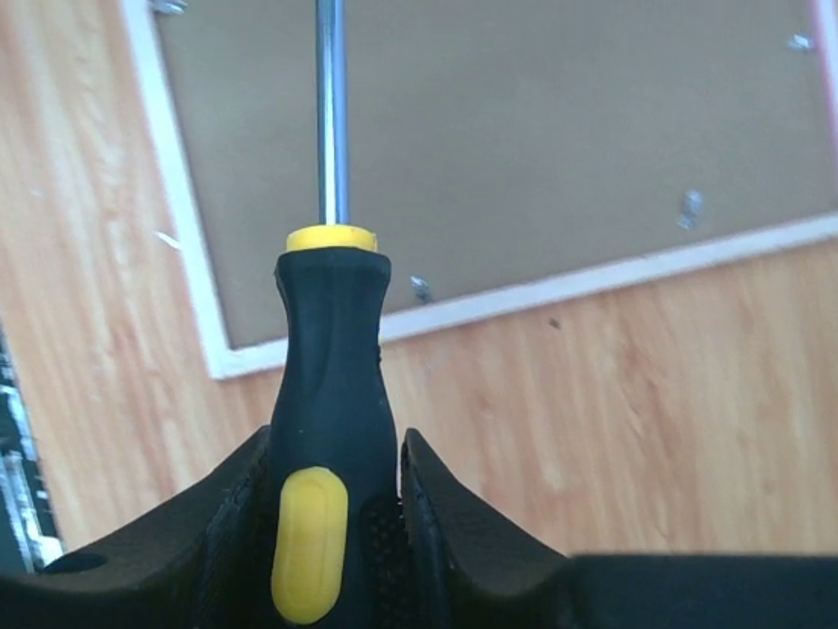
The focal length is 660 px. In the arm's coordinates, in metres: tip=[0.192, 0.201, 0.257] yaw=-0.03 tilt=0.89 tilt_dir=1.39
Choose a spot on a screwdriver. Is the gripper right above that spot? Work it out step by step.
Screwdriver: at (333, 451)
Spot straight below the gripper: (339, 443)
Offset right in the picture ≈ -0.007 m
Offset up in the picture ≈ 0.004 m
Picture right, in the arm's axes = (cos(yaw), sin(yaw)) = (cos(-0.03), sin(-0.03)) = (1.000, -0.030)
Picture up, in the arm's axes = (-sin(yaw), cos(yaw)) = (0.030, 1.000)
Move = offset right × picture right + offset up × picture up = -0.007 × (1.000, -0.030) + 0.004 × (0.030, 1.000) = (-0.007, 0.004) m
Target = tip + move = (0.192, 0.201) + (-0.007, 0.004) = (0.185, 0.205) m
Length of the move = √((-0.007)² + 0.004²) = 0.008 m
Lined up (within 0.02 m)? 0.008 < 0.02, so yes
